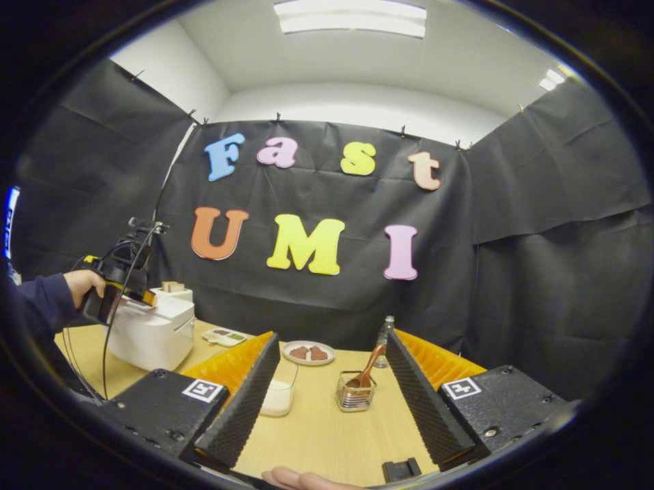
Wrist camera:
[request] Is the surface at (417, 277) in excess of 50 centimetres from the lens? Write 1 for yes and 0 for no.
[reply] 1
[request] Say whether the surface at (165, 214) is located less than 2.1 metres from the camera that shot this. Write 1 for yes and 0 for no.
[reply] 1
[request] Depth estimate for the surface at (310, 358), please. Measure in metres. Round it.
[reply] Looks like 0.66 metres.
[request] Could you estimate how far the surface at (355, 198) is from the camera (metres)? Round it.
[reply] 1.06 metres from the camera.
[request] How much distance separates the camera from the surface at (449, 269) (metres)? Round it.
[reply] 0.97 metres or so.
